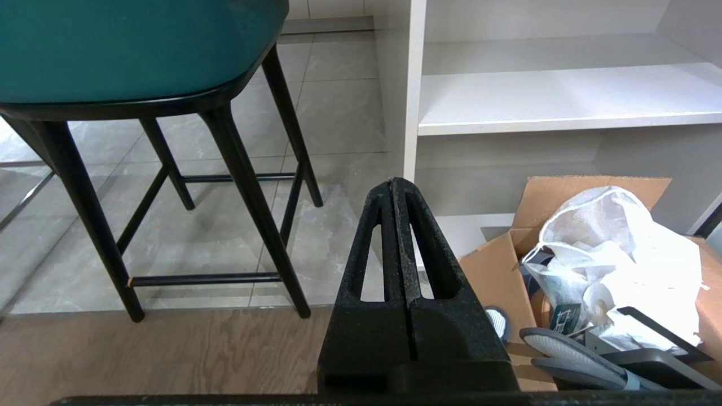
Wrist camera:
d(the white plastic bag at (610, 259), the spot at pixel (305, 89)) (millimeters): 1354
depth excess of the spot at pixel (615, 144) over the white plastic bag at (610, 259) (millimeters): 304
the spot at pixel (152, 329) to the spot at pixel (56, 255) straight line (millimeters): 419
